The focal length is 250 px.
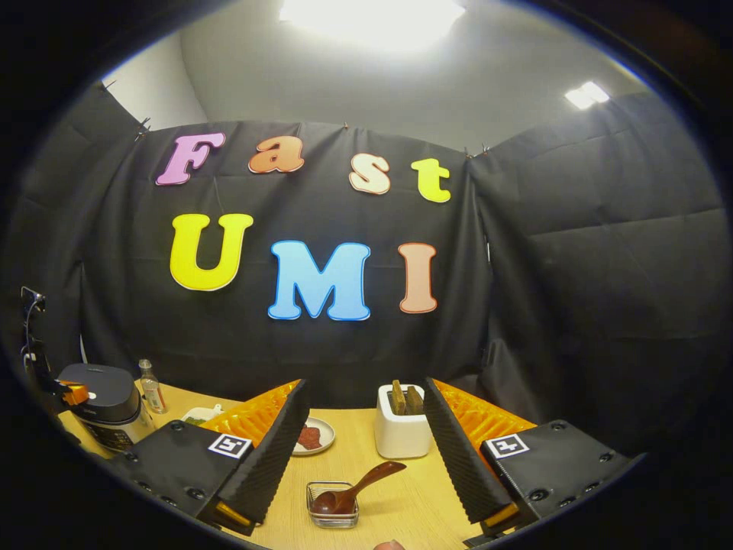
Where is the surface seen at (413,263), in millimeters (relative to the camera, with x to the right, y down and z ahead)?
(190, -55, 984)

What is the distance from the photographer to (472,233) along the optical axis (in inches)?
41.81

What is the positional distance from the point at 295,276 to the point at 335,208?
1.130ft

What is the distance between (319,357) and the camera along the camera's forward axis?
838mm

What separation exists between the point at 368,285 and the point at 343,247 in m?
0.186

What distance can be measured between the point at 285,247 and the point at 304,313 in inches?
10.96

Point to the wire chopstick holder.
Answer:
[333,508]

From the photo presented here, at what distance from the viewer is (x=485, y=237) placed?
104.4cm

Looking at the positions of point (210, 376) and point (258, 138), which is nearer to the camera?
point (210, 376)

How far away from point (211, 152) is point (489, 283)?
1.432 m

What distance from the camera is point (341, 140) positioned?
1.021m

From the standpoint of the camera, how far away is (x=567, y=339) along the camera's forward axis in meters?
0.574

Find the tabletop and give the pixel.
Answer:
(411, 504)

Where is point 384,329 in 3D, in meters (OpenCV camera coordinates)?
(0.068, 0.236, 0.915)

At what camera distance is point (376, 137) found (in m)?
1.083

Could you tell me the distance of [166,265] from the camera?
0.705 m

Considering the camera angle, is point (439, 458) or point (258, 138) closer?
point (439, 458)

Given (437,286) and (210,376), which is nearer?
(210,376)

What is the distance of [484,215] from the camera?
1.063 metres
